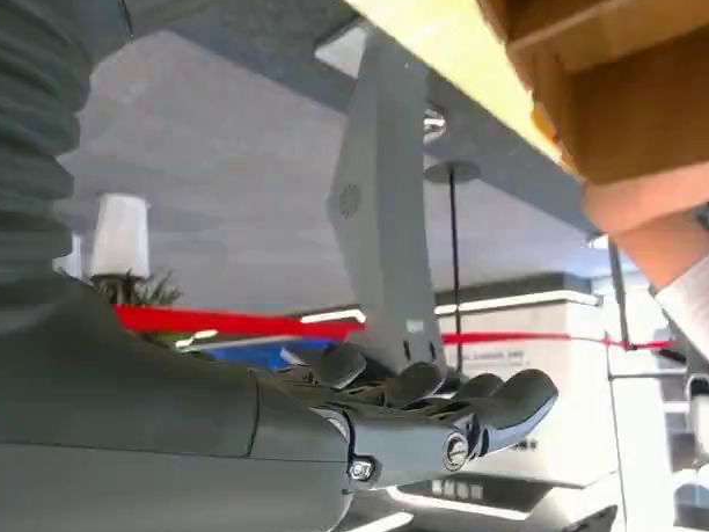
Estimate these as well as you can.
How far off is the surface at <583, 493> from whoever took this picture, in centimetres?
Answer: 475.5 cm
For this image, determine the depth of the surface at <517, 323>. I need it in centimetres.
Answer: 551.7 cm
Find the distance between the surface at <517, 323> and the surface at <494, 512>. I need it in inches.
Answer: 82.7 in
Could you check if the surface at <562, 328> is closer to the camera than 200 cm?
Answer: no
